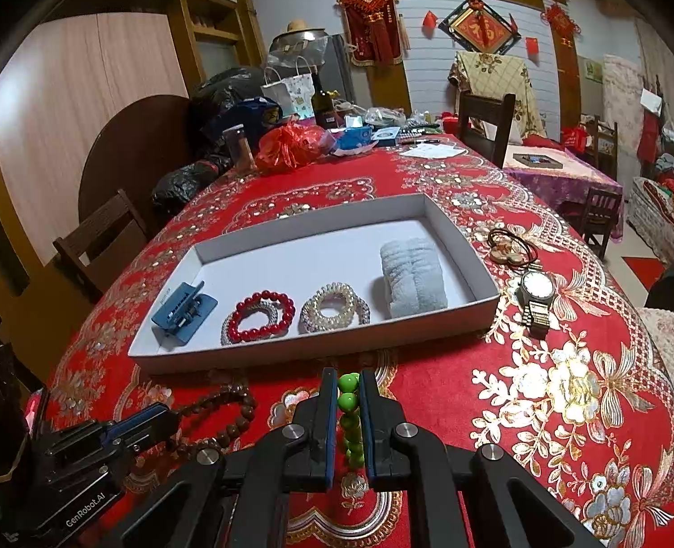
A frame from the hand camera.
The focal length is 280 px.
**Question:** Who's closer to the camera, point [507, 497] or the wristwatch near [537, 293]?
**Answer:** point [507, 497]

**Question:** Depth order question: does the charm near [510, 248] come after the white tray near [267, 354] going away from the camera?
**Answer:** Yep

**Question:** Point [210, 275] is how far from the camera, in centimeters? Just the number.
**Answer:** 35.9

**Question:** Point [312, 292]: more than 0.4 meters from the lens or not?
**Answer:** Nope

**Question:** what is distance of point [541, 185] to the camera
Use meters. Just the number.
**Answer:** 1.341

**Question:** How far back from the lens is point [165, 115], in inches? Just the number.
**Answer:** 43.7

